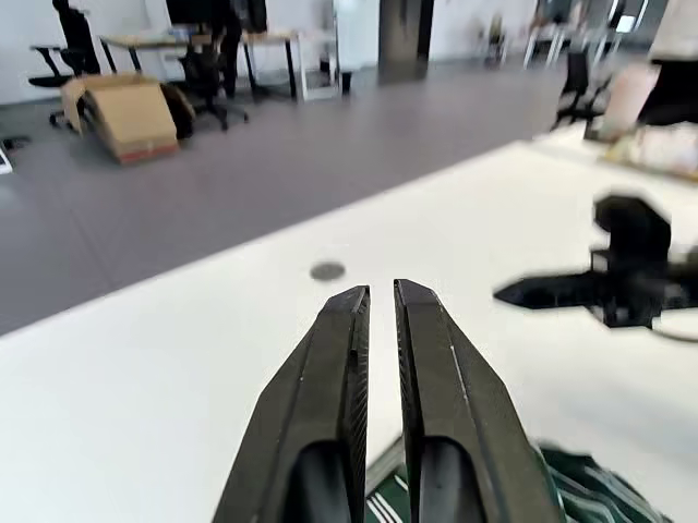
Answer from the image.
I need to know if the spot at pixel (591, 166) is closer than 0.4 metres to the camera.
no
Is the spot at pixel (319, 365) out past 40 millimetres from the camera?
yes
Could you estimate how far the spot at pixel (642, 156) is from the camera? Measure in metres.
around 0.812 metres
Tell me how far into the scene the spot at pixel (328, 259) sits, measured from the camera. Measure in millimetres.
around 515 millimetres
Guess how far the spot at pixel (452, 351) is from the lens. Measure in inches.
around 2.6 inches
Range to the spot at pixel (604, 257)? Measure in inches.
around 10.3 inches
